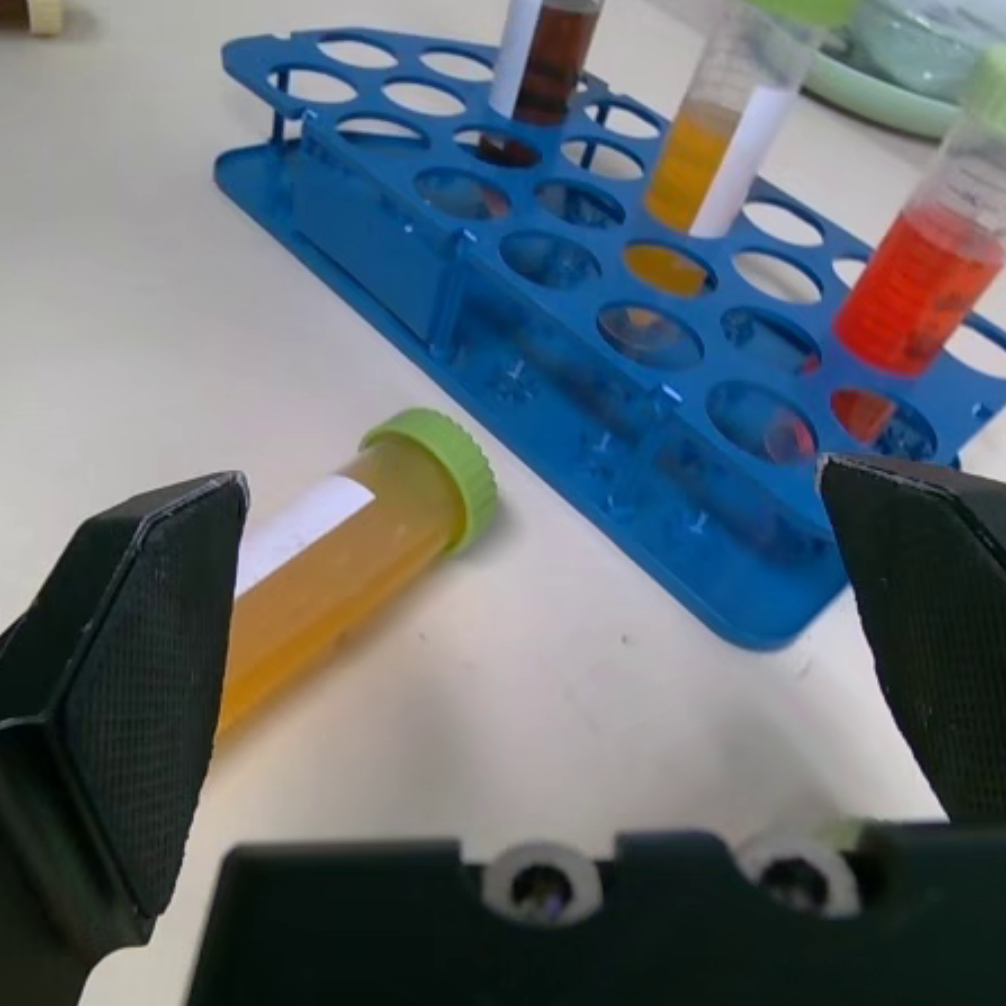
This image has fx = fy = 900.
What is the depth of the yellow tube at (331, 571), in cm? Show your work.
Real span ≈ 2.8 cm
Endpoints: (283, 512), (370, 618)
Span in pixels = √((370 − 283)² + (618 − 512)²) = 137 px
Depth = focal length × real span ÷ span in pixels = 900 × 2.8 ÷ 137 = 18.4 cm
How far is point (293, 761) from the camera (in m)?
0.173
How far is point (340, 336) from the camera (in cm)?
26.9
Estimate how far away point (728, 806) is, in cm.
19.1
